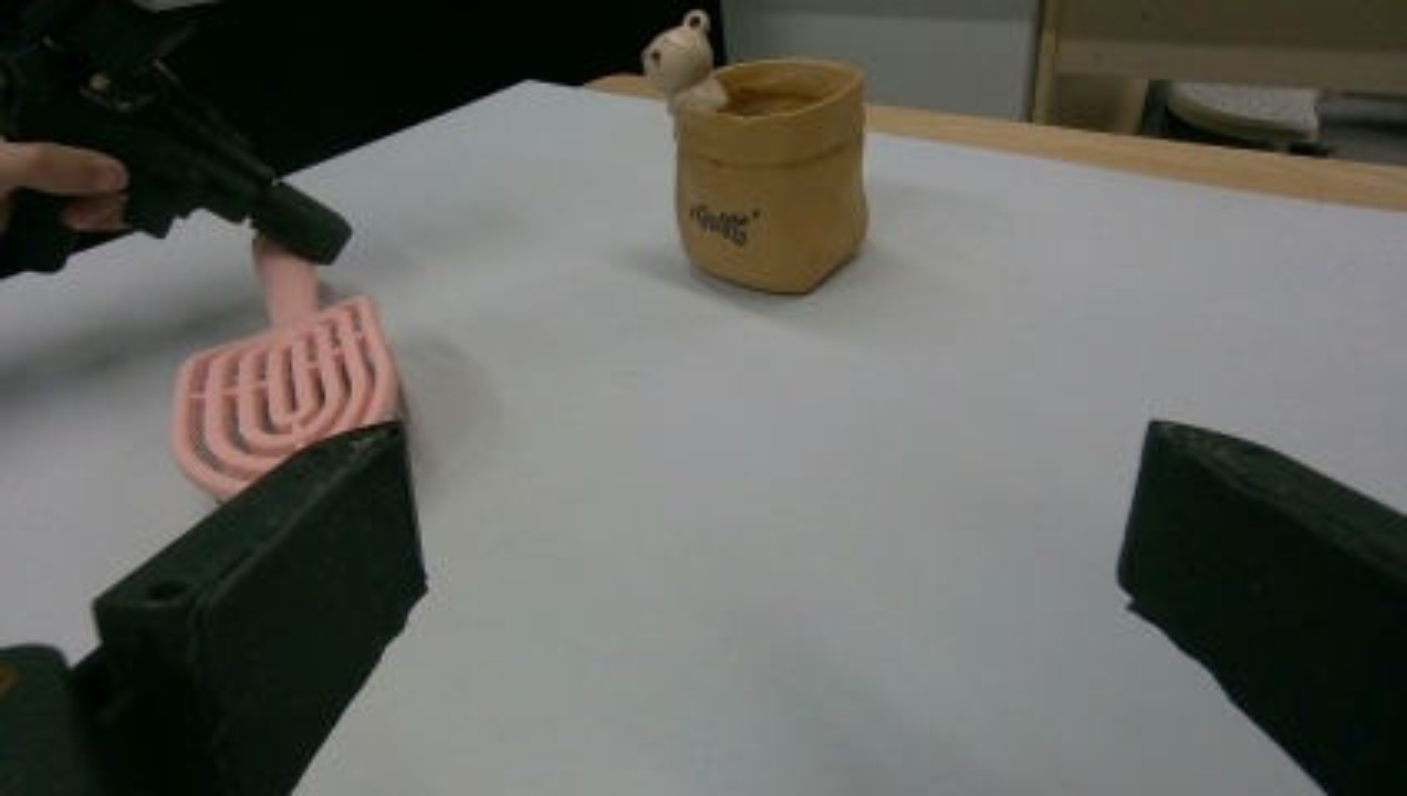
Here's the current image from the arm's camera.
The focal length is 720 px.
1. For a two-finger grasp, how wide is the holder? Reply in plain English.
Roughly 7.5 cm.
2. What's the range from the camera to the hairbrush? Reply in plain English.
Looks like 26.1 cm.
